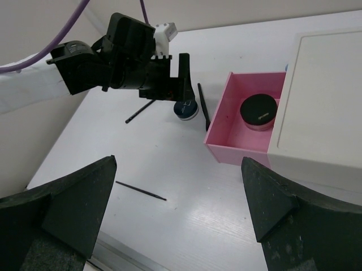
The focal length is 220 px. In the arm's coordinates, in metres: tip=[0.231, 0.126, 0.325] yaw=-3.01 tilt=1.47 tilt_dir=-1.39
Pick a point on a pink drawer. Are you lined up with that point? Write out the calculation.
Pink drawer: at (235, 153)
Spot straight below the gripper: (258, 235)
Gap right in the image ≈ 0.004 m
Gap up in the image ≈ 0.096 m
Image right, in the arm's axes = (cos(yaw), sin(yaw)) = (cos(-3.01), sin(-3.01)) = (-0.991, -0.131)
Image up, in the arm's axes = (-sin(yaw), cos(yaw)) = (0.131, -0.991)
Move = gap right × image right + gap up × image up = 0.004 × (-0.991, -0.131) + 0.096 × (0.131, -0.991) = (0.009, -0.096) m
Target = tip + move = (0.231, 0.126) + (0.009, -0.096) = (0.240, 0.030) m
Distance to move = √(0.009² + (-0.096)²) = 0.096 m
Lined up (within 0.02 m)? 0.096 ≥ 0.02, so no
